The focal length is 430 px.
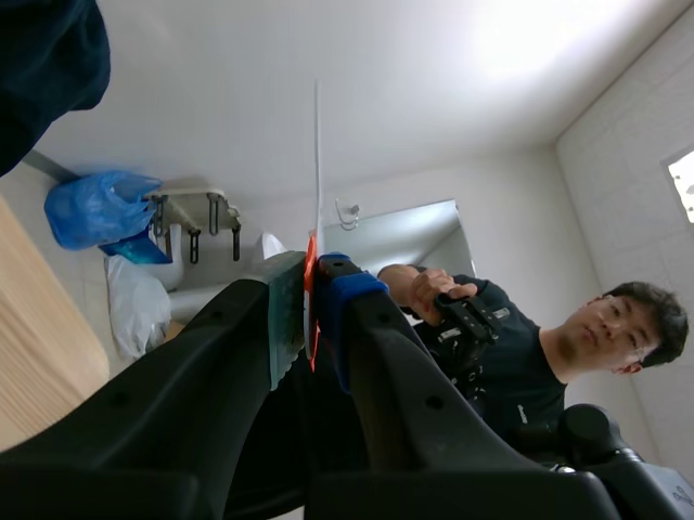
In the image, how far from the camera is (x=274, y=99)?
1536 mm

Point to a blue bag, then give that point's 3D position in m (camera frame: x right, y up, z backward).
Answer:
[95,206], at (-0.999, 0.199, -1.628)

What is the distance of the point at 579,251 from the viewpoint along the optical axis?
2385mm

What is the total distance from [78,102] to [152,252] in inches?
61.52

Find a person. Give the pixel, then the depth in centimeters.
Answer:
(510,359), 93.2 centimeters

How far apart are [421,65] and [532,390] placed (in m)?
1.152

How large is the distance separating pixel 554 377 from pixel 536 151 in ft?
6.133

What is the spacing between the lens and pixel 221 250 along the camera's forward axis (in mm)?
2420

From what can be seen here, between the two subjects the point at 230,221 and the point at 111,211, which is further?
the point at 230,221

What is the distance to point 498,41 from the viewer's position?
1460mm

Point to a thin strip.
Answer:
(317, 163)

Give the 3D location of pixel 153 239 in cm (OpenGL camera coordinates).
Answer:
(-90.6, 8.0, -191.1)

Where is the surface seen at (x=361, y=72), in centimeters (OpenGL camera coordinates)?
(2.9, 65.4, -148.7)

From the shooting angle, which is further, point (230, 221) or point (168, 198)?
point (230, 221)

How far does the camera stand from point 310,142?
1894mm

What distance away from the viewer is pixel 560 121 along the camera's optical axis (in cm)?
215.3

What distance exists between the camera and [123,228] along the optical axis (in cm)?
170.9

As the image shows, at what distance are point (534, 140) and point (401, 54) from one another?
1.216m

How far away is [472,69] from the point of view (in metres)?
1.595

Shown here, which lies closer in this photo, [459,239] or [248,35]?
[248,35]
